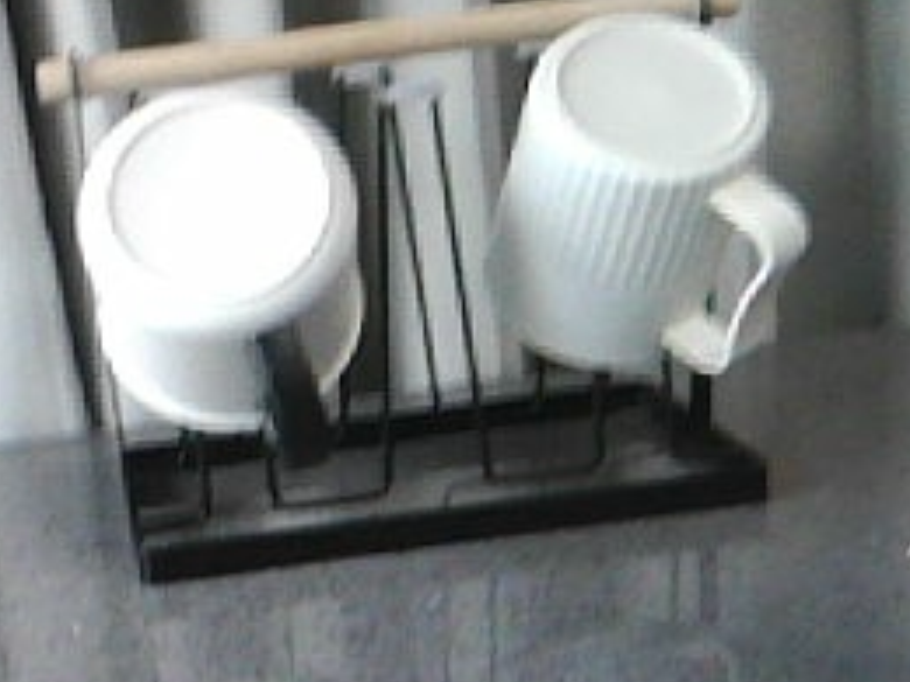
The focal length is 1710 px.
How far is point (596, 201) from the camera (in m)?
0.551
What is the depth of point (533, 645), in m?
0.520
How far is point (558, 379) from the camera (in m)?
0.752
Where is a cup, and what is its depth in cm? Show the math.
Position in the image: (631, 187)
Edge pixels: (615, 372), (701, 29)
Span in the image = √((701 - 615)² + (372 - 29)²) = 354 px
Physical span ≈ 11.9 cm
Distance = focal length · physical span / span in the image = 1710 · 11.9 / 354 = 57.5 cm
